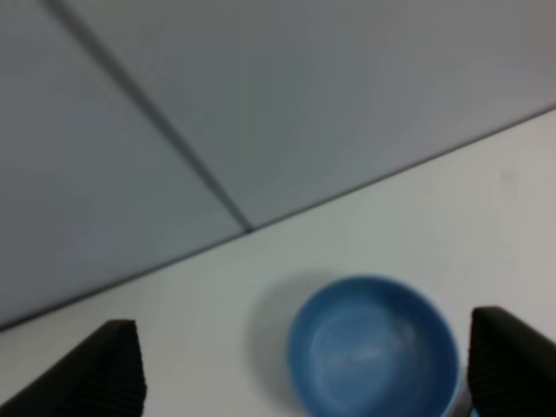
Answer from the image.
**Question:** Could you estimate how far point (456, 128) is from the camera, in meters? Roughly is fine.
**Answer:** 0.40 m

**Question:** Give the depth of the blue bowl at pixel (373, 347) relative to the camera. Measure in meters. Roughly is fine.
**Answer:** 0.38 m

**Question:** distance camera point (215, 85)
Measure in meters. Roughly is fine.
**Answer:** 0.25 m

